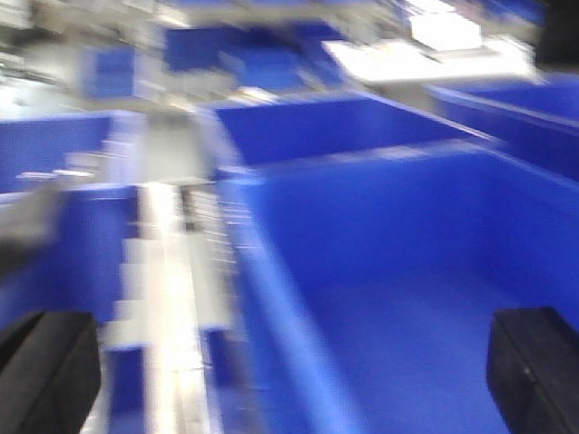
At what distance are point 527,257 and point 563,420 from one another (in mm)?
556

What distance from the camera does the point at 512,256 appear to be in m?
0.626

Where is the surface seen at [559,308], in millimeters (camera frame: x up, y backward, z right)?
(-90, -557, 267)

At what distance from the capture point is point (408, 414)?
49.5 centimetres

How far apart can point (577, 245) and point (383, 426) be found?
249mm

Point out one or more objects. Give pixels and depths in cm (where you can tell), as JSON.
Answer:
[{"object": "blue bin", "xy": [390, 244], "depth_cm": 66.2}, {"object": "white panel", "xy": [445, 29]}]

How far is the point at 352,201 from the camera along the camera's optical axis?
0.630 meters

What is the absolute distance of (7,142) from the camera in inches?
33.45

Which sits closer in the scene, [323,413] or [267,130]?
[323,413]

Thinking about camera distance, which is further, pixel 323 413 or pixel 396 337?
pixel 396 337

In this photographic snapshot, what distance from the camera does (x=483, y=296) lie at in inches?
24.88

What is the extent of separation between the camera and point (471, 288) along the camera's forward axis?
64.8 cm

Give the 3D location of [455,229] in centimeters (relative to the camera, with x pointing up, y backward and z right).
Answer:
(-1.5, -67.5, 20.2)

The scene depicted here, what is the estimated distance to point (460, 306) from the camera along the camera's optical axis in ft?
2.033

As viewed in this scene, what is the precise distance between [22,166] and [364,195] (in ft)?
1.817

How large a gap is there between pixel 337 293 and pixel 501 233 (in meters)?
0.200

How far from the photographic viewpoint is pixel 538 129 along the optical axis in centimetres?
84.9

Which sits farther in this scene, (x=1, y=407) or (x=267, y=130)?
(x=267, y=130)
